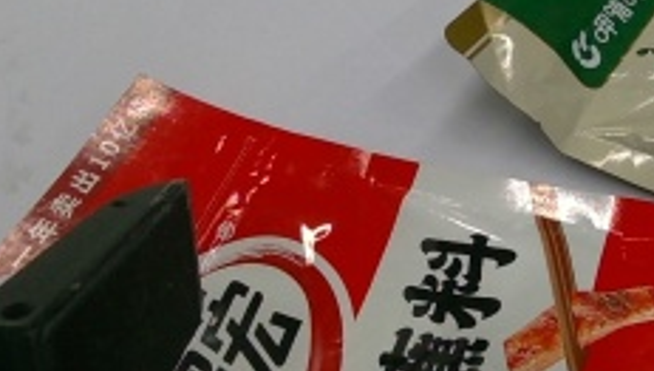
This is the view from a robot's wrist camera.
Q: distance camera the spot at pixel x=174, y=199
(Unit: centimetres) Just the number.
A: 9
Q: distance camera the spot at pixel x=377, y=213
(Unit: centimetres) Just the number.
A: 18
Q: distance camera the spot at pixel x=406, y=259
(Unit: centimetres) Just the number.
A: 17
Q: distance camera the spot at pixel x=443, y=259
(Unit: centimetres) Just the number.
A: 16
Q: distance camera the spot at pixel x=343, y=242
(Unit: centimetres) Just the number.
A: 18
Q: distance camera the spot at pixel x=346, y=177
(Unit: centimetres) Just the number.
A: 19
